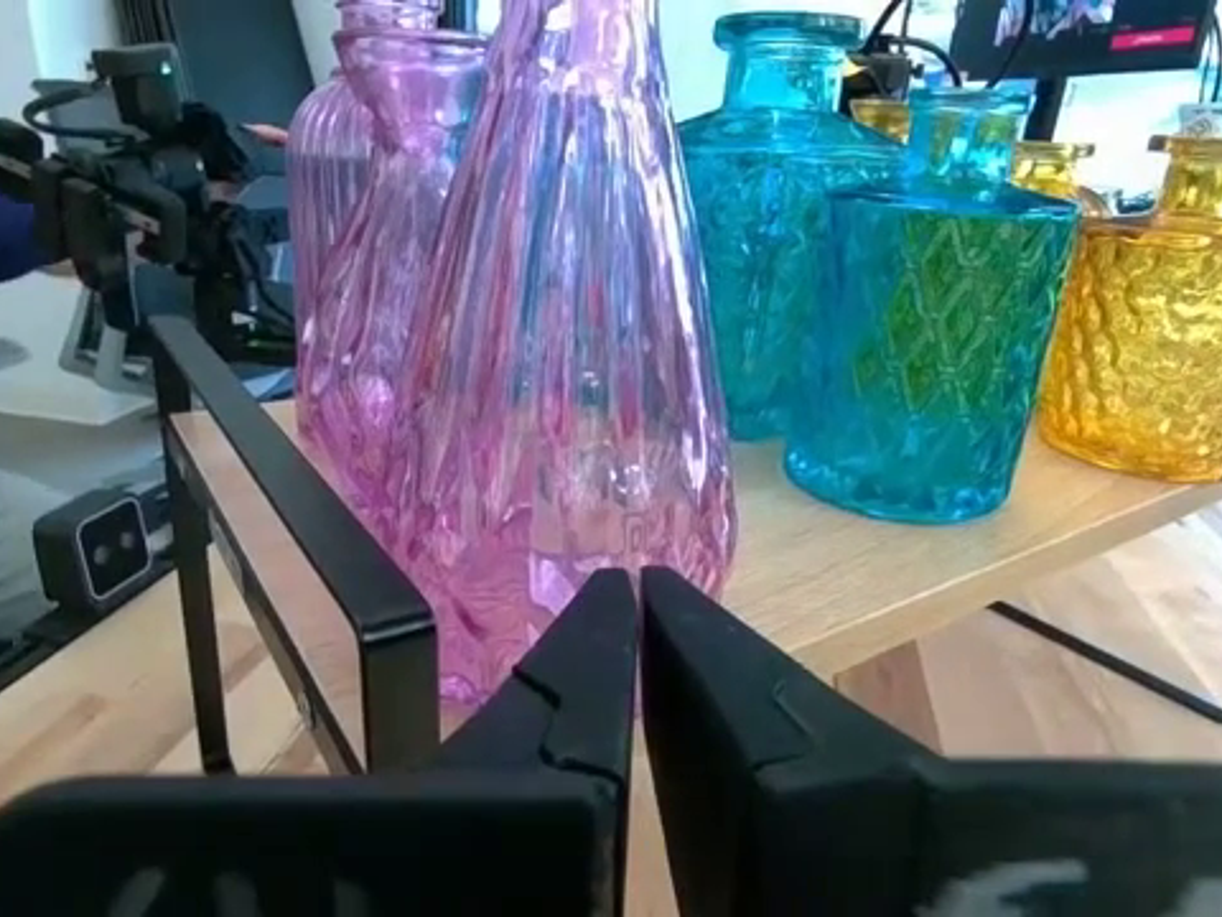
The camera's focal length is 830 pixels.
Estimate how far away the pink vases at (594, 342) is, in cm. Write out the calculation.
True size ~ 4.9 cm
Opposite edges: (410, 358), (712, 333)
Size in pixels = sqrt((712 - 410)**2 + (358 - 333)**2) = 303 px
Distance = focal length * true size / size in pixels = 830 * 4.9 / 303 = 13.4 cm
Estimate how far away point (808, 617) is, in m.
0.172
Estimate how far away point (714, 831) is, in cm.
7.0
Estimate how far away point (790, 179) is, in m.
0.238
